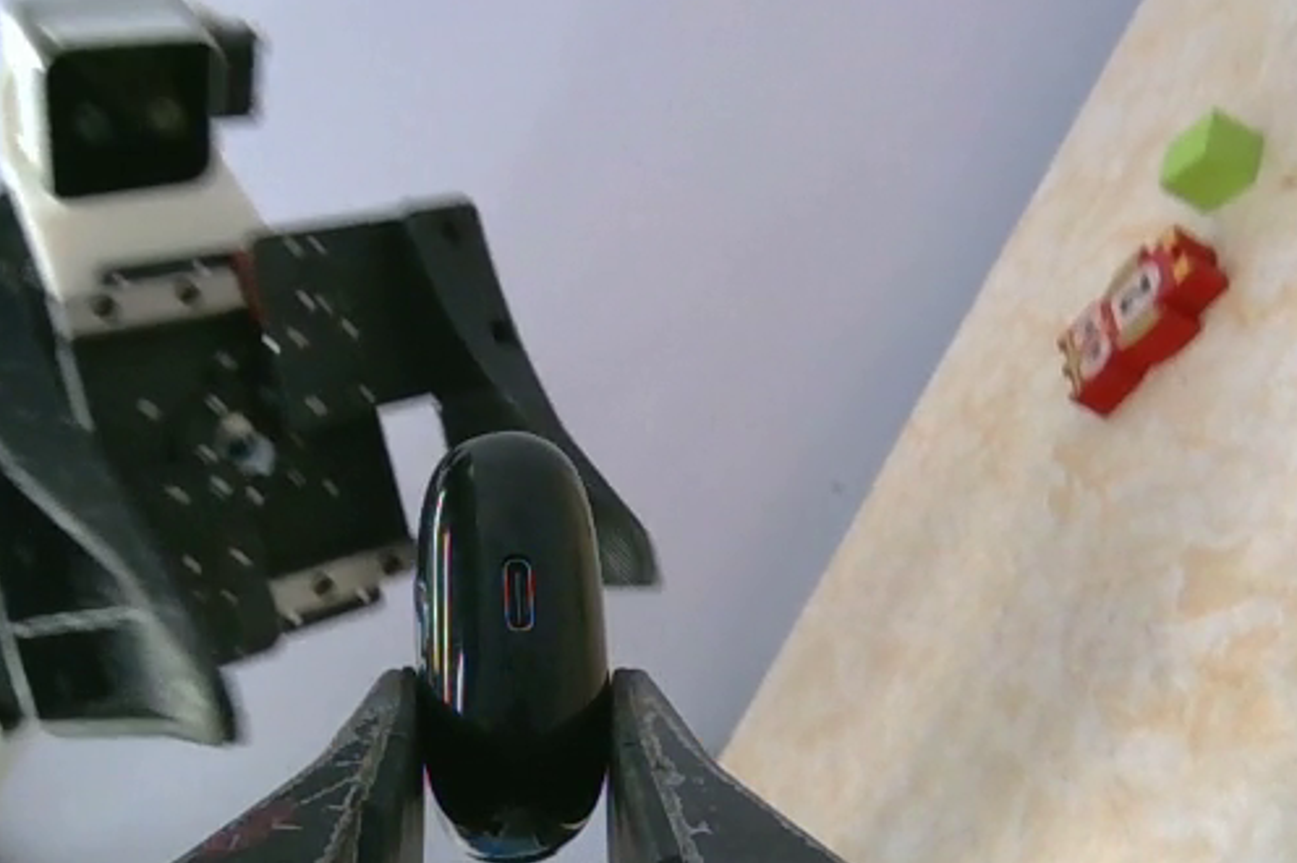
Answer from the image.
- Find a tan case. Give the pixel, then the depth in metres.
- I'd need a view that shows the tan case, and this one doesn't.
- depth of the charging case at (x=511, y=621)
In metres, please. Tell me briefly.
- 0.129 m from the camera.
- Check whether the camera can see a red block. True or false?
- True
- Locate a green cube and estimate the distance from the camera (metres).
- (x=1214, y=155), 0.445 m
